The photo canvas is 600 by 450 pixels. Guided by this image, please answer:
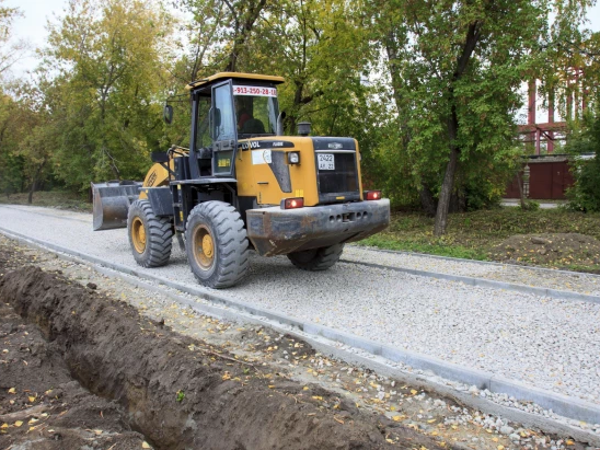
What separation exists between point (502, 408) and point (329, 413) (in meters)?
1.41

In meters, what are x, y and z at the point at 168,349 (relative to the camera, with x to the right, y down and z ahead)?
(-1.25, 1.18, 4.85)

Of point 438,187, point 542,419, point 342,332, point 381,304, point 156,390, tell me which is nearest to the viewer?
point 542,419

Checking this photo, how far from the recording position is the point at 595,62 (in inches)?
521

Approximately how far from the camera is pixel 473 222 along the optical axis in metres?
15.9

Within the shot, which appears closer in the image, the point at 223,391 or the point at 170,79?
the point at 223,391

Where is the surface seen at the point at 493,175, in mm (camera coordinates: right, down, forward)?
(5866, -1496, 15851)

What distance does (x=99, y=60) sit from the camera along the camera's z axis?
2490 cm

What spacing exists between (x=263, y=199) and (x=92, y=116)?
2085 cm

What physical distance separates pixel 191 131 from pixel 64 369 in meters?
5.01

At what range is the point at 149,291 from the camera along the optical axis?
797 cm

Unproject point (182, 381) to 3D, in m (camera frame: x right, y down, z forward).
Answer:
(-1.00, 1.33, 4.36)

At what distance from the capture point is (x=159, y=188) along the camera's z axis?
9638 millimetres

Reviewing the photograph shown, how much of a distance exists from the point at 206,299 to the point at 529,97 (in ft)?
35.8

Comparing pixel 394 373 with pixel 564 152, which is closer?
pixel 394 373

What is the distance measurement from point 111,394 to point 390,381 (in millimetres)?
2693

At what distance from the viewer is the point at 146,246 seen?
9.66m

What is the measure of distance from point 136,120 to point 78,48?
4.30 metres

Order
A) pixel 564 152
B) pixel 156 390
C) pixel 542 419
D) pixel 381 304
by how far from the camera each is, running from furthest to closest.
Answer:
pixel 564 152, pixel 381 304, pixel 156 390, pixel 542 419

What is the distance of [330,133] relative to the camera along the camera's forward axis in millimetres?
17125

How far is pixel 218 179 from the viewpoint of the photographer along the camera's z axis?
26.9ft

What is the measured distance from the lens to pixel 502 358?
4.93m

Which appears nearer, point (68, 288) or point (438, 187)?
point (68, 288)
